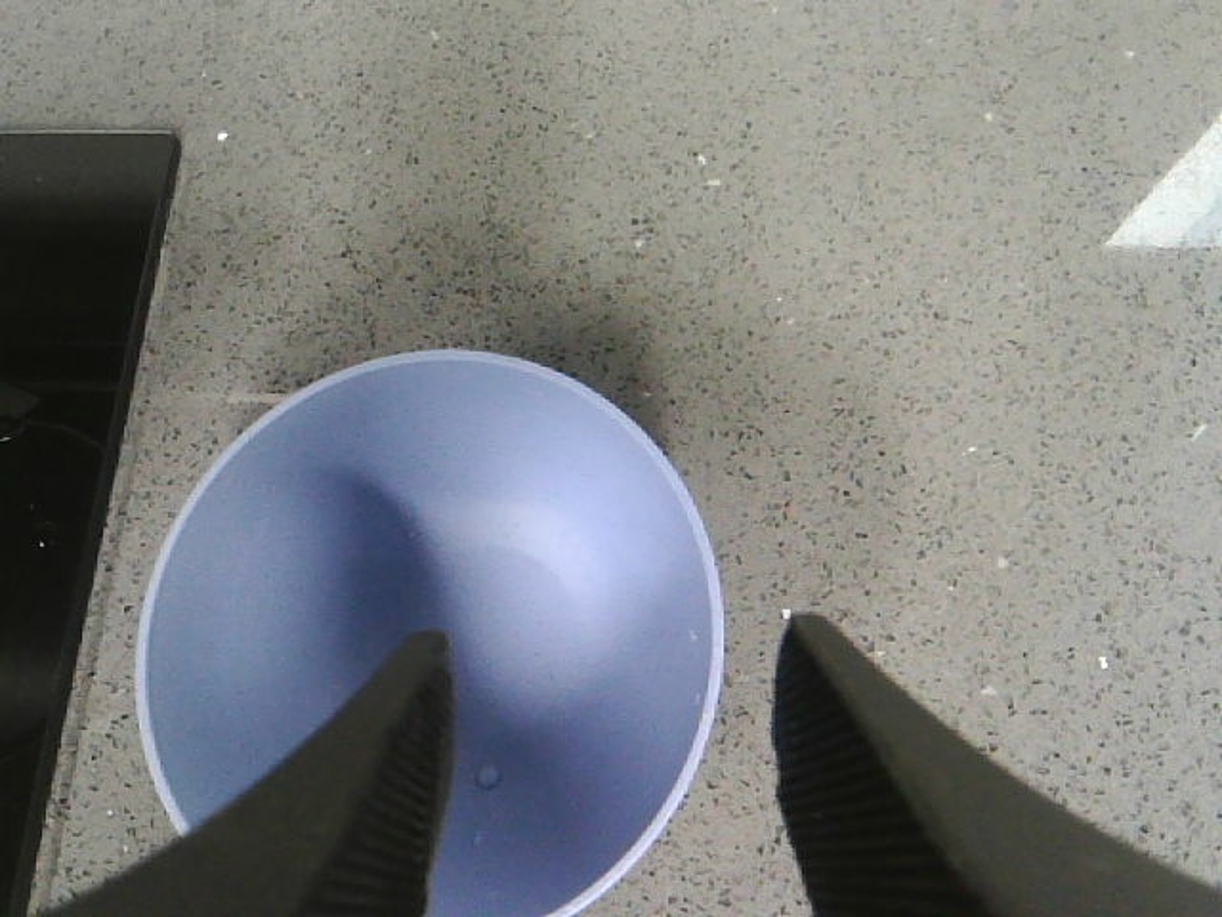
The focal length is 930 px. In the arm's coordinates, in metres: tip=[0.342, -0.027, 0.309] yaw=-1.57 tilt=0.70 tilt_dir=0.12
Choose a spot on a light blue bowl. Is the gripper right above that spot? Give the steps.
Light blue bowl: at (464, 495)
Spot straight below the gripper: (672, 730)
Gap right in the image ≈ -0.064 m
Gap up in the image ≈ 0.074 m
Image right, in the arm's axes = (cos(yaw), sin(yaw)) = (cos(-1.57), sin(-1.57)) = (0.001, -1.000)
Image up, in the arm's axes = (-sin(yaw), cos(yaw)) = (1.000, 0.001)
Move = gap right × image right + gap up × image up = -0.064 × (0.001, -1.000) + 0.074 × (1.000, 0.001) = (0.074, 0.064) m
New position = tip + move = (0.342, -0.027) + (0.074, 0.064) = (0.416, 0.037) m
Distance to move = √(0.074² + 0.064²) = 0.098 m
Lined up (within 0.02 m)? 0.098 ≥ 0.02, so no
